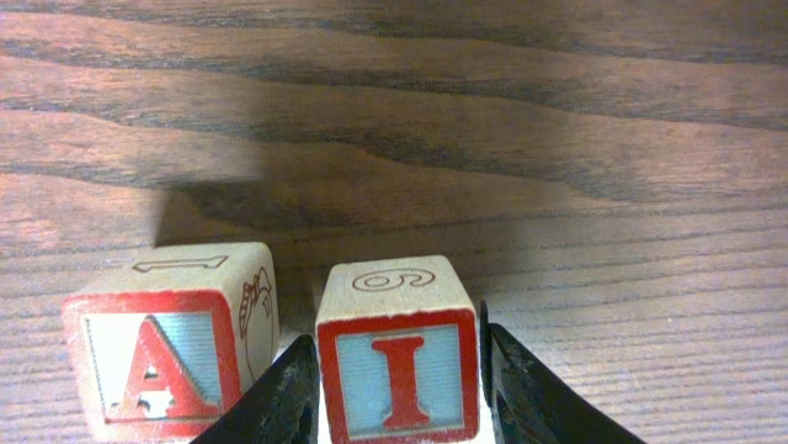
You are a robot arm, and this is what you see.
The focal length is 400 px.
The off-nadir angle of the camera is 13°.
